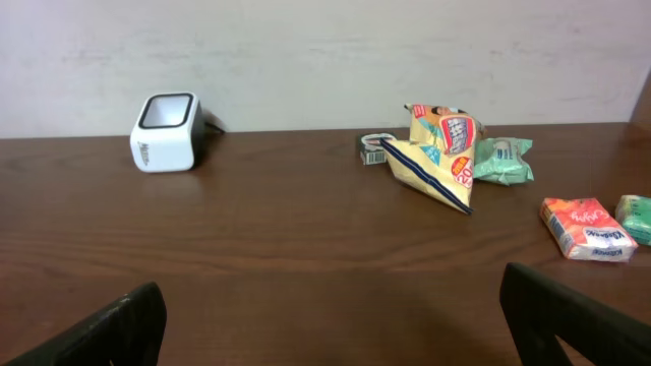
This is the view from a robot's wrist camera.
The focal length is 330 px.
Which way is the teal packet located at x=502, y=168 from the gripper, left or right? Right.
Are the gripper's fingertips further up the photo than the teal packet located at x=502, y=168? No.
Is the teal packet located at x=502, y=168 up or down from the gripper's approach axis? Down.
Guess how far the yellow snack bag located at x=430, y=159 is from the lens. 0.399 m.
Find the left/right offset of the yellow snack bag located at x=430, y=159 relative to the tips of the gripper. 0.129 m right.
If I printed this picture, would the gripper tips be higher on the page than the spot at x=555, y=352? Yes.
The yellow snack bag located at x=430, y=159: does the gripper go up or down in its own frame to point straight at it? Down.
